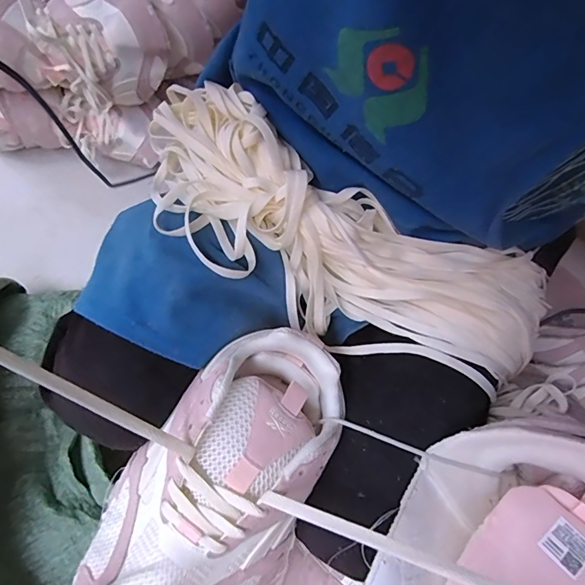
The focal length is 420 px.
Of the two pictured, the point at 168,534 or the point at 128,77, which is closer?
the point at 168,534

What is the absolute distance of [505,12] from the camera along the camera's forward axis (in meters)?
0.20

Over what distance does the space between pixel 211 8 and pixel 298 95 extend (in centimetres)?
38.0

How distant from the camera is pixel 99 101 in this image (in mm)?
628

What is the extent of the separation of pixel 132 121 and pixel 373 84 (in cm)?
55.6

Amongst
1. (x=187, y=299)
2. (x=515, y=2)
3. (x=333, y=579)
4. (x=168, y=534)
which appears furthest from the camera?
(x=333, y=579)

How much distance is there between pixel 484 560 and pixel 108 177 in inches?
32.06

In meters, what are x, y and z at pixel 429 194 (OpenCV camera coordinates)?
(0.095, -0.068, 0.293)

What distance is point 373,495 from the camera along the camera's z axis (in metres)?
0.30

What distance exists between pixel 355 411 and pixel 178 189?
0.22m

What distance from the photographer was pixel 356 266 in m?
0.34

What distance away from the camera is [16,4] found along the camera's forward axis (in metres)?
0.57

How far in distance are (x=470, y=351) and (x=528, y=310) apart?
0.227 feet

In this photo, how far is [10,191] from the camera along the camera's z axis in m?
0.78

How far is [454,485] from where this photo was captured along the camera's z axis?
0.31m

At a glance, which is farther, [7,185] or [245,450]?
[7,185]

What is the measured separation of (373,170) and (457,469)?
0.23m

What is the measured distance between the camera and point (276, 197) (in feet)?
1.04

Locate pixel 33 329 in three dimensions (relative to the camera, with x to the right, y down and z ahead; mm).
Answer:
(-381, 55, 621)

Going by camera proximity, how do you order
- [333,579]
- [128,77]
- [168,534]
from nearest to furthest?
[168,534]
[333,579]
[128,77]

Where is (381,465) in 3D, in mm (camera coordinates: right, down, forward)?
(64, 124, 302)

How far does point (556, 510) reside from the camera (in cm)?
28.7

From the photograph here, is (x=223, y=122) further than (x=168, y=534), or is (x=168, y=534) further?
(x=223, y=122)
